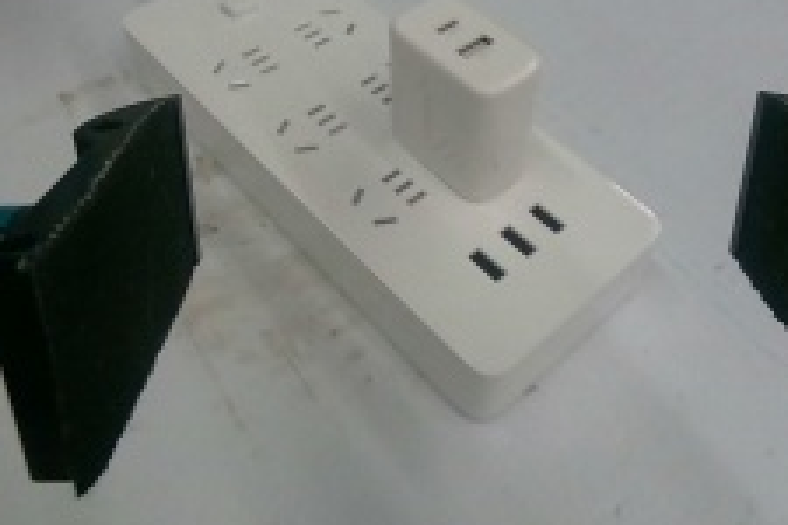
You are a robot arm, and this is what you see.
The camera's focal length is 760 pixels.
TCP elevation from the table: 5 inches
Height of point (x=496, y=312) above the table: 1 inch
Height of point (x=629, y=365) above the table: 0 inches
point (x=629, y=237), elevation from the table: 1 inch
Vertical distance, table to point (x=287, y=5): 1 inch
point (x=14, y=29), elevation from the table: 0 inches
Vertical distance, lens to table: 9 inches
